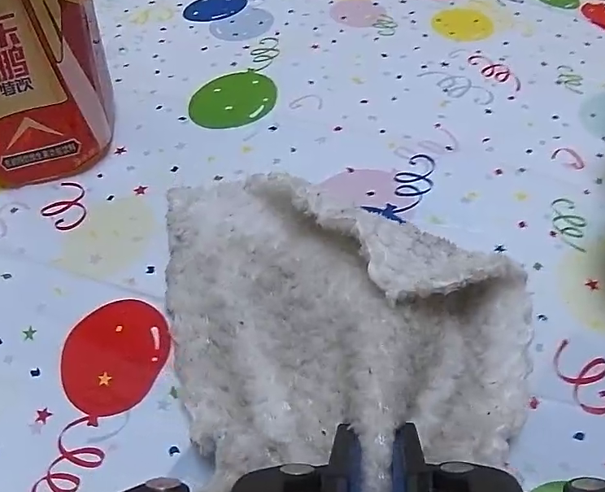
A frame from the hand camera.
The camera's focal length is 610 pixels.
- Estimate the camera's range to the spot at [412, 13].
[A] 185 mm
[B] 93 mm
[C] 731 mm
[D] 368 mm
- [D] 368 mm
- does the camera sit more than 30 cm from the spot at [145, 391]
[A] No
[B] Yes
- [A] No
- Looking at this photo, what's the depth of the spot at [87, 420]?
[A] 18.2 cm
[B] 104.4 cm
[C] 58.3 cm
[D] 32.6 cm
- [A] 18.2 cm
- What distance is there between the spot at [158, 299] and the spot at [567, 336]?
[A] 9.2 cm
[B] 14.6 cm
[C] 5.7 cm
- [B] 14.6 cm
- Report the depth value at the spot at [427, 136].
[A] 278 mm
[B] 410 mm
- [A] 278 mm
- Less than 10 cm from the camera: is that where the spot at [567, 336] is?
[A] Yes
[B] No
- [B] No
